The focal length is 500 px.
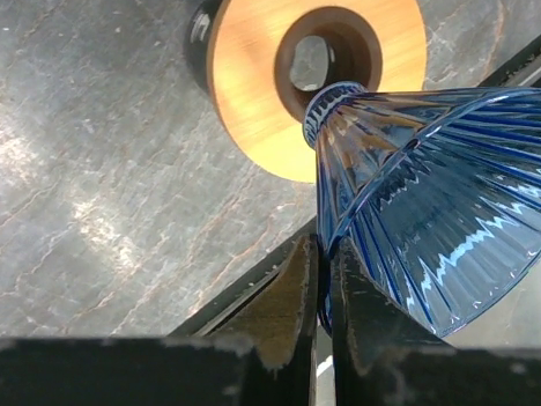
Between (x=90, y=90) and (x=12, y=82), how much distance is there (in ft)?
0.147

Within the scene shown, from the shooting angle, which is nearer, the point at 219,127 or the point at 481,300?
the point at 481,300

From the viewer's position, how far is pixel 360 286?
0.099m

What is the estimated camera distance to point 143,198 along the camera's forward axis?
389 mm

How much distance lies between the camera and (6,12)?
0.312 metres

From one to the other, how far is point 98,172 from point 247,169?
11.1cm

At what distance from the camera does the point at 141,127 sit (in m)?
0.367

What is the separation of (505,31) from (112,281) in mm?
421

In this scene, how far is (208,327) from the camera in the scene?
45.9cm

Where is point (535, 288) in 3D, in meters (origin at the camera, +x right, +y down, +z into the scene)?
(0.352, 0.114, 0.629)

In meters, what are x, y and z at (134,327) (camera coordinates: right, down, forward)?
(-0.109, 0.101, 0.427)

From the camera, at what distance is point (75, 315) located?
1.324 ft

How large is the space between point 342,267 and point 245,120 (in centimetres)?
14.3

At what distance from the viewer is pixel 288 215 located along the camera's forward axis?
1.455 ft

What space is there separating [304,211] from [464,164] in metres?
0.287

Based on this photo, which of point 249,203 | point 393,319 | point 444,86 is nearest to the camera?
point 393,319

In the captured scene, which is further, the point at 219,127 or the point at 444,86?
the point at 444,86

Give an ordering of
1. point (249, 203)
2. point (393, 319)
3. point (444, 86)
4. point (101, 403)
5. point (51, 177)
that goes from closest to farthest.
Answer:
point (101, 403), point (393, 319), point (51, 177), point (249, 203), point (444, 86)

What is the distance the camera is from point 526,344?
66.8 centimetres

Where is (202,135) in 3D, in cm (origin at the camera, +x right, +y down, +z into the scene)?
(-5.0, -5.1, 38.7)

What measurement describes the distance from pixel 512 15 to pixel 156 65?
341mm

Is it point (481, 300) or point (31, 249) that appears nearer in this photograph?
point (481, 300)

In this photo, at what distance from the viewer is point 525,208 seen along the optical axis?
0.157 metres
